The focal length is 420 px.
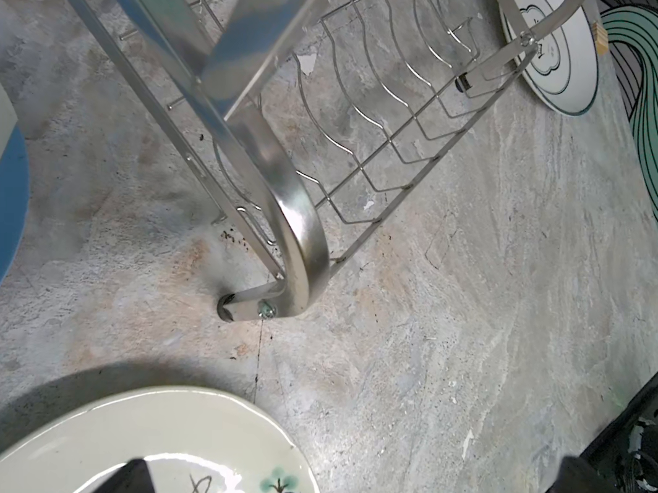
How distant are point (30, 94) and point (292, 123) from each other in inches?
5.94

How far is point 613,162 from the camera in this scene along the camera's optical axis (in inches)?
22.06

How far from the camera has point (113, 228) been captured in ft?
0.777

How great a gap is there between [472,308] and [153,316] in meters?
0.264

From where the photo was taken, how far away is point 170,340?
0.244 metres

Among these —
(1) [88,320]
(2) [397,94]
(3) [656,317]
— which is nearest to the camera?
(1) [88,320]

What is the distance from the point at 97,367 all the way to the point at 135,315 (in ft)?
0.096

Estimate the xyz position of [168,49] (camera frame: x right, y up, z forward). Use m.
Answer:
(-0.042, 0.049, 0.112)

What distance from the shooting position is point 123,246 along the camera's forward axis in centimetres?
23.8

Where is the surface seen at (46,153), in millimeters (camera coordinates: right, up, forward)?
(-147, 46, 226)

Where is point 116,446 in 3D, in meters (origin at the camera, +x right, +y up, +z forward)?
(-0.103, -0.091, 0.212)

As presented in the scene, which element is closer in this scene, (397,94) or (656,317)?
(397,94)

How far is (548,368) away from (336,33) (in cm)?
36.4

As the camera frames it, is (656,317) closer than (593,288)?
No

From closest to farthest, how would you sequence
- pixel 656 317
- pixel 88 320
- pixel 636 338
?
pixel 88 320
pixel 636 338
pixel 656 317

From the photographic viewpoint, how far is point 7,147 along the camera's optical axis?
21.0 centimetres

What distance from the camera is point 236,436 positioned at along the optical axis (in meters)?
0.238

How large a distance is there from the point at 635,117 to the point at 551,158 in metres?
0.323

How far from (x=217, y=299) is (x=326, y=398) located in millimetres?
97

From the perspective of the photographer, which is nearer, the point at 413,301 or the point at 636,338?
the point at 413,301

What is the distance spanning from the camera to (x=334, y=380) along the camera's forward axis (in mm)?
292

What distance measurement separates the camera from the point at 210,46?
114 millimetres

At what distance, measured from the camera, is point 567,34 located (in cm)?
52.5
